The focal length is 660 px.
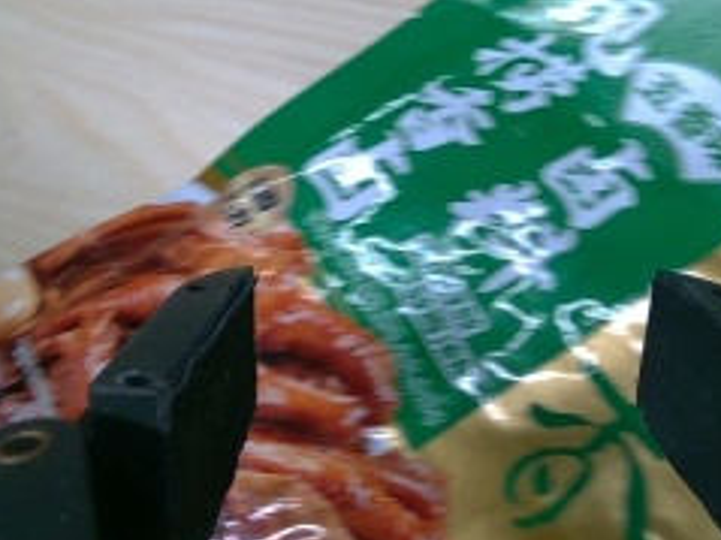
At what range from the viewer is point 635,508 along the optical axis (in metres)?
0.13

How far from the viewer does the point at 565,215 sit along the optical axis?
0.15 metres

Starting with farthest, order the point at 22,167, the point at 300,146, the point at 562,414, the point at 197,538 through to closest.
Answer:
the point at 22,167 > the point at 300,146 > the point at 562,414 > the point at 197,538

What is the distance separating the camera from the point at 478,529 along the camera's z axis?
13.6 centimetres

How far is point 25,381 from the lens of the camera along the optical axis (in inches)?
6.71

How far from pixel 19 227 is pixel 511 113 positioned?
14.8 centimetres

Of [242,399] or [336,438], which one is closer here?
[242,399]

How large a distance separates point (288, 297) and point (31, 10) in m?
0.16

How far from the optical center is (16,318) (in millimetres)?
180

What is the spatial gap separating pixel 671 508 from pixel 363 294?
0.261 ft

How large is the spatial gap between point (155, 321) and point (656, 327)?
0.07 metres

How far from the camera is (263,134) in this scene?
18.6 centimetres

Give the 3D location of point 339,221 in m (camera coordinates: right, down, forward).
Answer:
(-0.005, -0.012, 0.165)

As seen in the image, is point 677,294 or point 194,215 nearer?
point 677,294

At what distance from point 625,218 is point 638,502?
6.3 centimetres

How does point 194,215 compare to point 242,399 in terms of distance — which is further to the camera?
point 194,215

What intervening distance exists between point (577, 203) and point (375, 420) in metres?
0.07

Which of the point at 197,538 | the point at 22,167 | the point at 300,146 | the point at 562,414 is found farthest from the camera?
the point at 22,167

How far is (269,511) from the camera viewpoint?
14.2 cm

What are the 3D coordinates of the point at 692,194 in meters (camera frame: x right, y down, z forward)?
(0.078, -0.018, 0.150)

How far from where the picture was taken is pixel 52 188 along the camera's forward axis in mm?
203

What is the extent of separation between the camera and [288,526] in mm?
141

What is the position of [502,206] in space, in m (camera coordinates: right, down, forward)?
(0.035, -0.015, 0.159)
